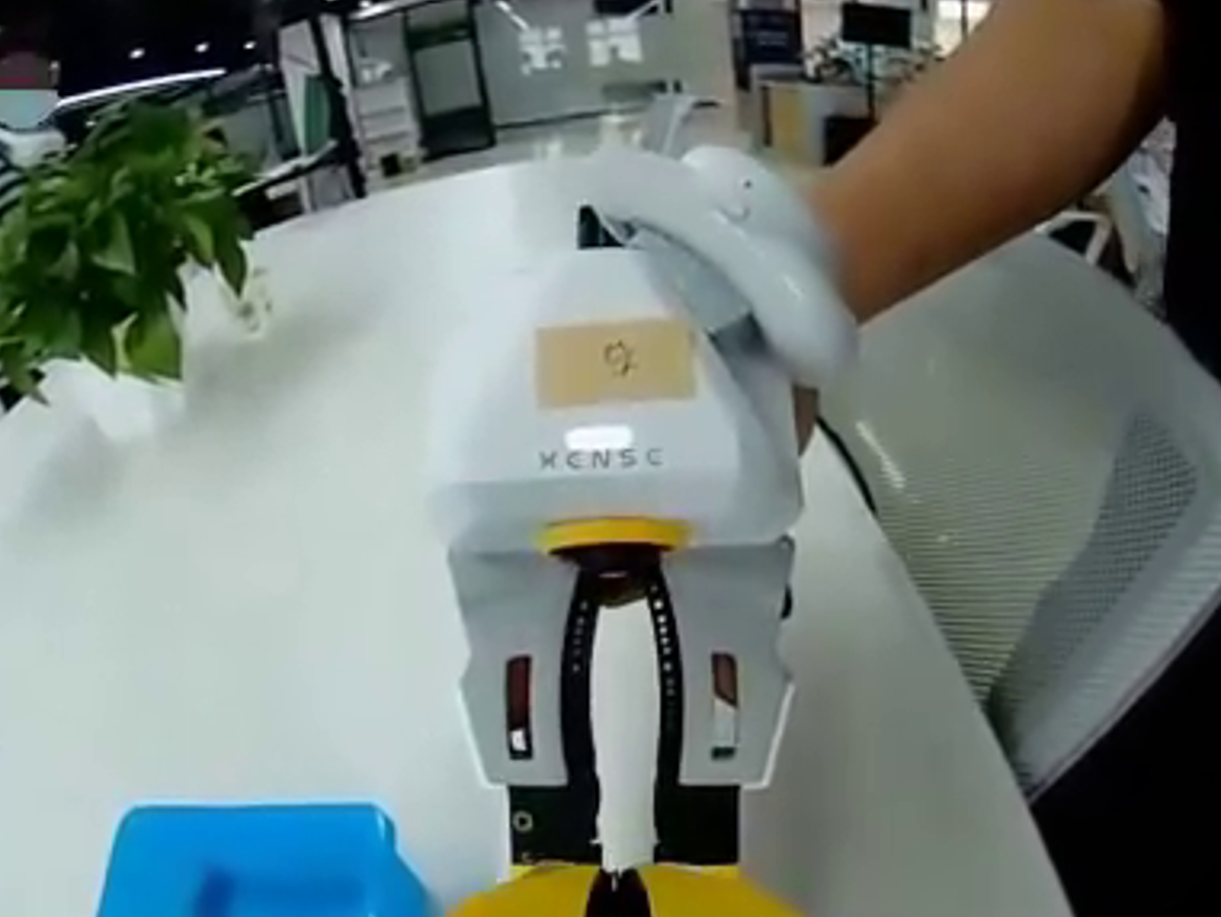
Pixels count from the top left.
Pretend the robot grabs the square gold sticker and brings it to the green plant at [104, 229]. Does the gripper carry it left or right in the frame?
left
With the square gold sticker as the destination, does the green plant travel closer to the camera or farther from the camera?
closer
